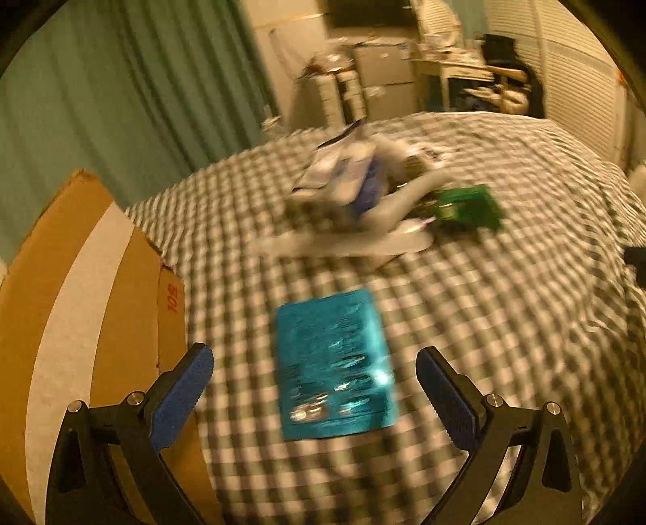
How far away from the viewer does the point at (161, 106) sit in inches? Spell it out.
Fifty inches.
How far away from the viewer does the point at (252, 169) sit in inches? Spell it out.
Twelve inches.
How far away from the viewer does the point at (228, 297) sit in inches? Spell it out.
Eight inches.
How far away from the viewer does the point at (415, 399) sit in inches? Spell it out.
Five inches.
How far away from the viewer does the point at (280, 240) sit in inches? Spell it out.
Nine inches.
